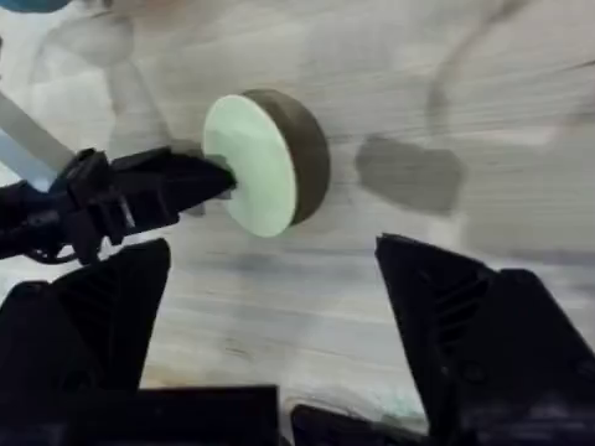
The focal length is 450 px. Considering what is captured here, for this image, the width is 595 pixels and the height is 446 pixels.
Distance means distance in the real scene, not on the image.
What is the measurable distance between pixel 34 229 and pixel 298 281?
21.4 cm

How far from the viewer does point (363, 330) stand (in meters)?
0.376

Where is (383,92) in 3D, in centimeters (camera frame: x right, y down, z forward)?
(5.8, -8.9, 31.1)

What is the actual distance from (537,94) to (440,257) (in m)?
0.165

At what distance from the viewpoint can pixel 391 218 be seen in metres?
0.336

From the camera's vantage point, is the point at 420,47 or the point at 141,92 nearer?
the point at 420,47

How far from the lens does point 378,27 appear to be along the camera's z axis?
0.983 ft

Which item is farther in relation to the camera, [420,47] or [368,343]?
[368,343]

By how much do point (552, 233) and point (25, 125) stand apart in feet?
1.231

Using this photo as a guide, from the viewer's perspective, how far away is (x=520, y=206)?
294 millimetres

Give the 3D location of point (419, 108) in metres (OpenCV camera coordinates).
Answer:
(0.080, -0.076, 0.304)

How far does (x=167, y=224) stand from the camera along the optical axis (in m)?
0.339

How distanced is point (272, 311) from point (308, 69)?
0.700ft

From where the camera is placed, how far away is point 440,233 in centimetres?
32.2

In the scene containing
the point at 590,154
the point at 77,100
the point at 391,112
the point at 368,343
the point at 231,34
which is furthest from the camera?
the point at 77,100

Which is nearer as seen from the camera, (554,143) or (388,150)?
(554,143)

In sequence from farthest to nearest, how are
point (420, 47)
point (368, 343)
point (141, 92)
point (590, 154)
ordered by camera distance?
point (141, 92), point (368, 343), point (420, 47), point (590, 154)

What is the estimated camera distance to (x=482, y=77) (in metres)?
0.282

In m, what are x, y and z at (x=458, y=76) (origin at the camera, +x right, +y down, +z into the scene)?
(0.100, -0.092, 0.288)

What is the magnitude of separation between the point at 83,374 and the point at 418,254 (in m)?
0.116

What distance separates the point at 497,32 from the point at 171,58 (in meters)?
0.253

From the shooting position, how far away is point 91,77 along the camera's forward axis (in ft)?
1.419

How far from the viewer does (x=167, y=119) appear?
0.404 metres
